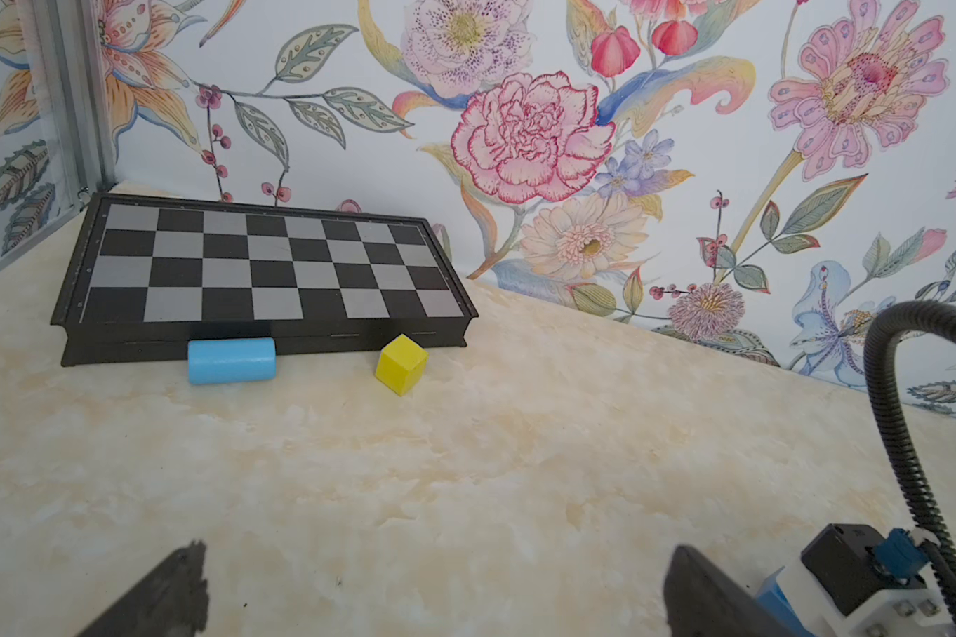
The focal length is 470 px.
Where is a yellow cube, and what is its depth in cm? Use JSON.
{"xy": [403, 358], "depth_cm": 37.6}
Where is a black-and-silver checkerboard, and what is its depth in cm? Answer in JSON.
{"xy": [187, 270], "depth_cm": 36.7}
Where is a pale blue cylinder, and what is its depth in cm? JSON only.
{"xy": [225, 360], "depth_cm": 33.1}
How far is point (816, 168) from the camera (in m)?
0.482
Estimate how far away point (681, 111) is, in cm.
45.8
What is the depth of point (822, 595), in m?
0.214
